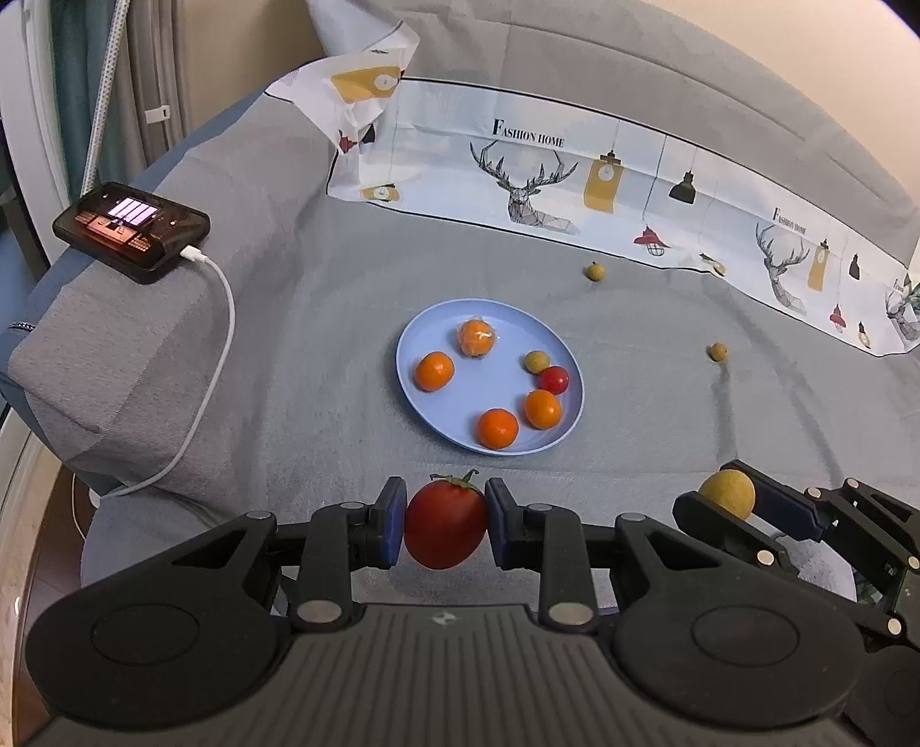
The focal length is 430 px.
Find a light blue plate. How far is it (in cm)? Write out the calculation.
Pixel: (496, 380)
Edges: (402, 333), (577, 421)
Apparent span = √((577 − 402)² + (421 − 333)²) = 196 px
Actual span ≈ 19.6 cm
Distance = focal length × actual span / apparent span = 430 × 19.6 / 196 = 43.0 cm
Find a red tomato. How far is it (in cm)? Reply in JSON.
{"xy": [445, 517], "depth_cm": 13.0}
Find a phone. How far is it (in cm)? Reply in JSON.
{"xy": [138, 231], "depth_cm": 24.6}
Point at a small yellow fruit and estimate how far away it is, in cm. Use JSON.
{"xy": [729, 488], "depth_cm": 14.0}
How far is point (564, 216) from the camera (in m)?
0.676
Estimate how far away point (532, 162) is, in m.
0.664
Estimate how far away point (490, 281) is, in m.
0.545
